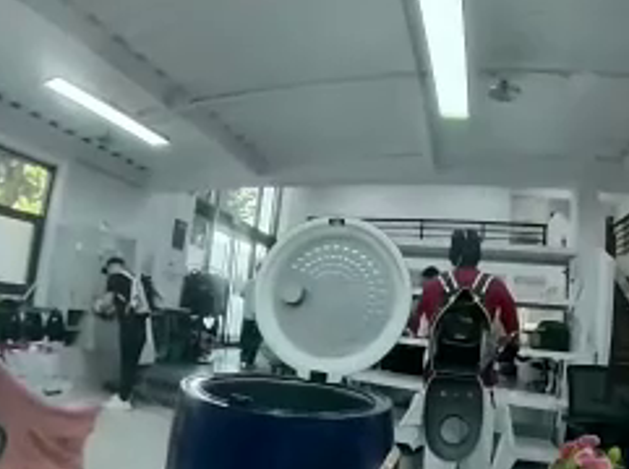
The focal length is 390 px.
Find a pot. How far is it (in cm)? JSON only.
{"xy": [246, 431], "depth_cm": 38.5}
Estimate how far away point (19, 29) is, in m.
2.017
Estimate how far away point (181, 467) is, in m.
0.407
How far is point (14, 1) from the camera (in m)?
1.714
